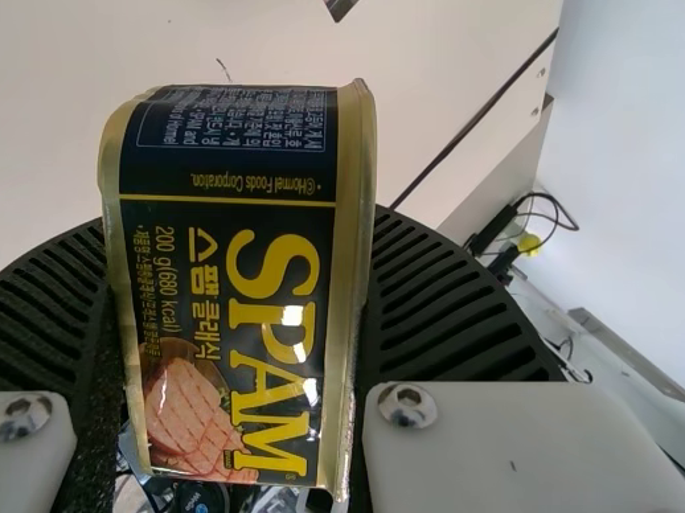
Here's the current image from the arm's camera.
Operator: open gripper how much for the can at [233, 298]?
[A] 1.1 inches
[B] 1.8 inches
Robot: B
Operator: Can you estimate how long the can at [233, 298] is?
[A] 3.4 inches
[B] 0.6 inches
[C] 1.9 inches
[D] 1.1 inches
Robot: A
